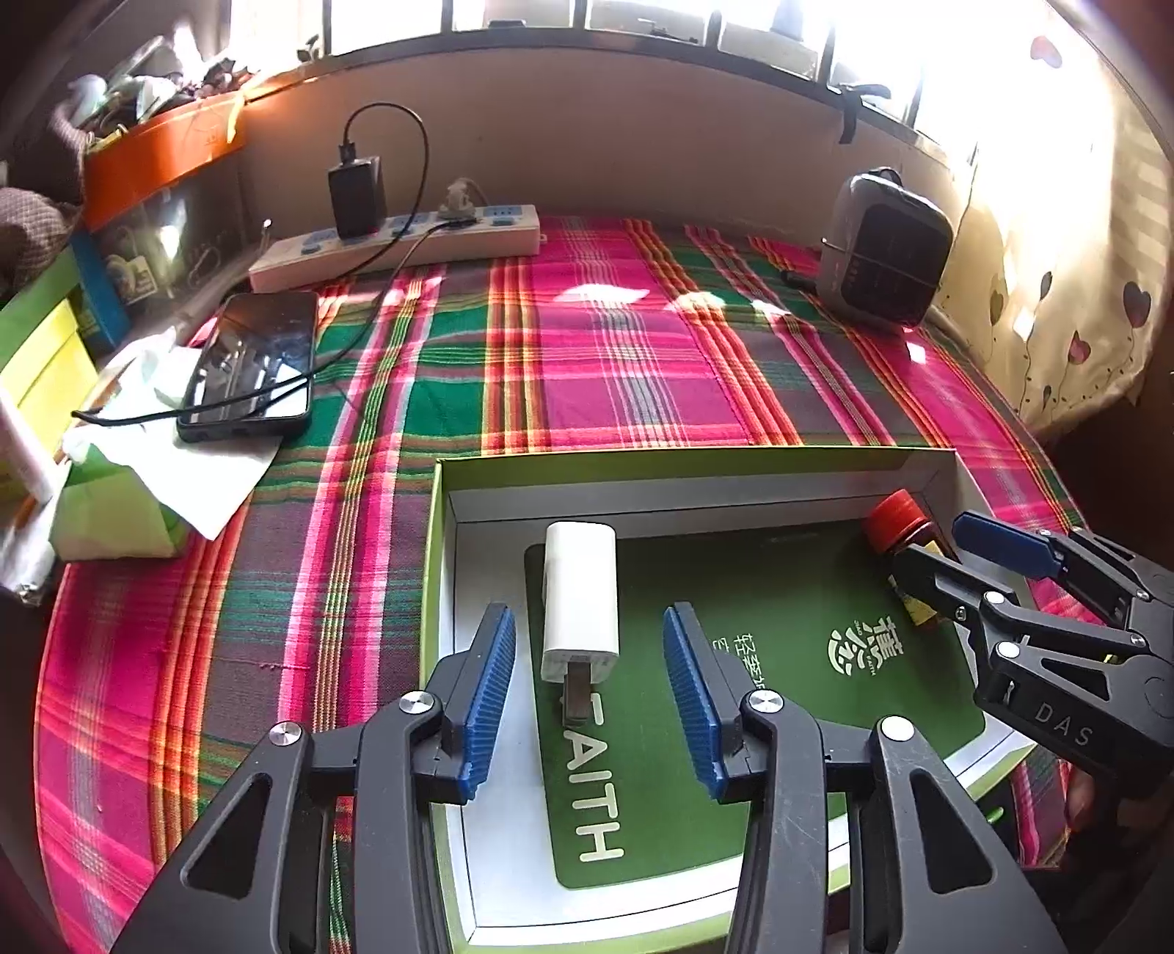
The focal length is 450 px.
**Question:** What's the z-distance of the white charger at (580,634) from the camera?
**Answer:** Approx. 4.4 inches.

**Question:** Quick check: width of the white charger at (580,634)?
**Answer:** Approx. 0.7 inches.

